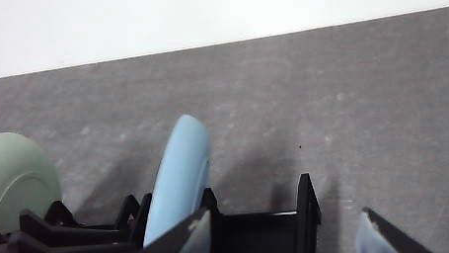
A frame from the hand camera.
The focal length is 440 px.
What's the z-distance of the blue plate at (181, 175) from the camera? Use a full sentence.
Answer:
The distance from the camera to the blue plate at (181, 175) comes out to 36.3 centimetres.
Would the gripper have to move left or right to meet the blue plate at (181, 175)? Use a full sentence.
Answer:
Aligning the TCP with the blue plate at (181, 175) requires a shift to the left.
How far are the pincers' tips from the green plate at (6, 179)? Use a full sentence.
Answer:
The green plate at (6, 179) sits 41.3 centimetres from the gripper's fingertips.
